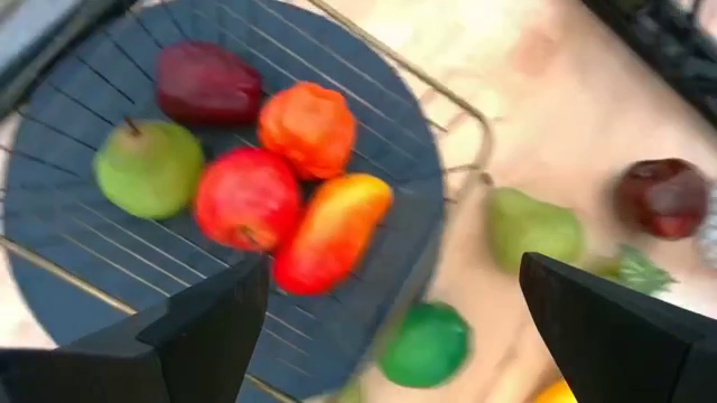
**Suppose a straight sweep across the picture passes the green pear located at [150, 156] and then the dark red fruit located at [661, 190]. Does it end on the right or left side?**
Right

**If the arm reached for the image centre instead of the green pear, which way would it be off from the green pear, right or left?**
Right

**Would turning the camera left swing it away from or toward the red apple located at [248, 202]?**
Toward

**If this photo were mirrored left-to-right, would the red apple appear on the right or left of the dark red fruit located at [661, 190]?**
Right

